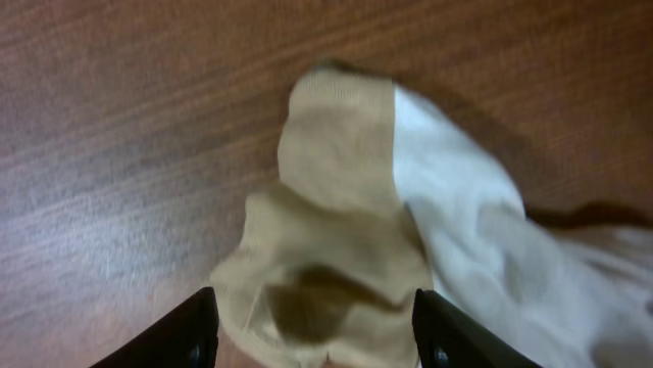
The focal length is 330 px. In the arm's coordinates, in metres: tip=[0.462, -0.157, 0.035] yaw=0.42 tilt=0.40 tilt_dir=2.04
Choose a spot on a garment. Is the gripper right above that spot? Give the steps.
Garment: at (389, 218)
Where the gripper would land: (325, 273)
Gap right in the picture ≈ 0.024 m
Gap up in the picture ≈ 0.021 m
Picture right, in the arm's axes = (cos(yaw), sin(yaw)) = (cos(0.42), sin(0.42)) = (0.913, 0.408)
Picture up, in the arm's axes = (-sin(yaw), cos(yaw)) = (-0.408, 0.913)
Move = gap right · picture right + gap up · picture up = 0.024 · (0.913, 0.408) + 0.021 · (-0.408, 0.913) = (0.013, 0.029) m
New position = tip + move = (0.462, -0.157) + (0.013, 0.029) = (0.475, -0.128) m
Distance to move = √(0.013² + 0.029²) = 0.032 m
Lined up (within 0.02 m)? 0.032 ≥ 0.02, so no
